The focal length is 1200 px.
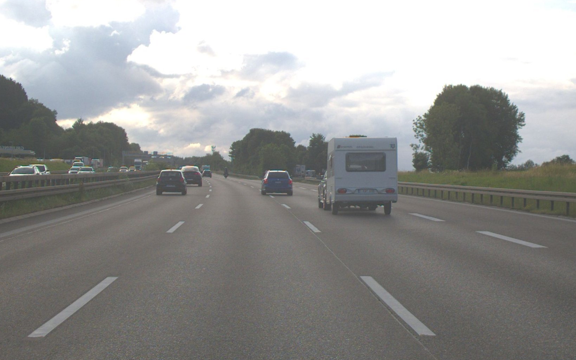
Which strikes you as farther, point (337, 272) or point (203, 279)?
point (337, 272)

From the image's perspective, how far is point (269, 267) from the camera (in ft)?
60.0

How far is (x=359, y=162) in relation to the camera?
3704 centimetres

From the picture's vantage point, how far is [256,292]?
1458cm

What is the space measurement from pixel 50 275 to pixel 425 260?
20.6ft

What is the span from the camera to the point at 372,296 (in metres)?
14.1

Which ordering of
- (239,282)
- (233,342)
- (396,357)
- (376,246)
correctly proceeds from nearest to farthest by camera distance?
(396,357) < (233,342) < (239,282) < (376,246)

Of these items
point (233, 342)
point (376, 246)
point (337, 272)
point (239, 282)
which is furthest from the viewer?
point (376, 246)

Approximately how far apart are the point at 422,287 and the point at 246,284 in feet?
7.45

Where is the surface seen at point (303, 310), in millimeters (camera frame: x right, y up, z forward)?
(165, -1369, 12689)

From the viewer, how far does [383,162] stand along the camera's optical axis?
3718 cm

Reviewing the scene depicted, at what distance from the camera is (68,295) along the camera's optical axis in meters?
14.2

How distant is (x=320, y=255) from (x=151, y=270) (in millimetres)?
3858

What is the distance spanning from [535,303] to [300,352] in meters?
4.55

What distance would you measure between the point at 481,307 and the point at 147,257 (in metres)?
8.13

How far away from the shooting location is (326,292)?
14.6m

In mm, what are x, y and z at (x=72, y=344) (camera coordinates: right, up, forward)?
(-1835, -1395, 10257)

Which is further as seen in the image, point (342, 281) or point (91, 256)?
point (91, 256)

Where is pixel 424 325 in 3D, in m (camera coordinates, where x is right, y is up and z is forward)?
(1.31, -1.39, 11.52)

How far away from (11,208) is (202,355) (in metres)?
25.2

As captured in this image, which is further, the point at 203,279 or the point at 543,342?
the point at 203,279

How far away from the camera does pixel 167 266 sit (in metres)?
18.2

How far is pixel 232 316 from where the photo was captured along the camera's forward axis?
12244 mm
